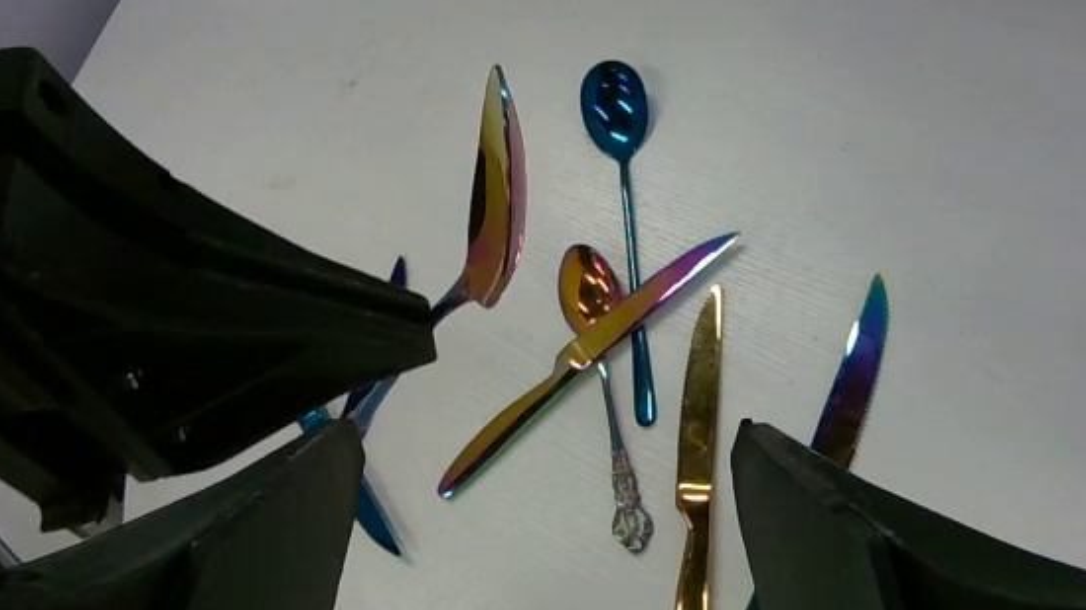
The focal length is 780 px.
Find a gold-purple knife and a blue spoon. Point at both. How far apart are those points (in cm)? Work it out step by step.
Gold-purple knife: at (674, 277), depth ≈ 41.6 cm
Blue spoon: at (613, 93), depth ≈ 43.6 cm
Gap in the image plane ≈ 10.9 cm
Depth gap = 43.6 - 41.6 = 2.0 cm
Straight-line distance = √(gap in the image plane² + depth gap²) = √(10.9² + 2.0²) = 11.1 cm
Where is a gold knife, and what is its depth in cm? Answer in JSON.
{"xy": [696, 458], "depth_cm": 39.2}
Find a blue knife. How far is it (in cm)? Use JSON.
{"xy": [836, 439], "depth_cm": 37.2}
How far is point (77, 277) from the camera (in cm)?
14.9
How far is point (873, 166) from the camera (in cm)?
39.8
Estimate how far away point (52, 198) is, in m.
0.149
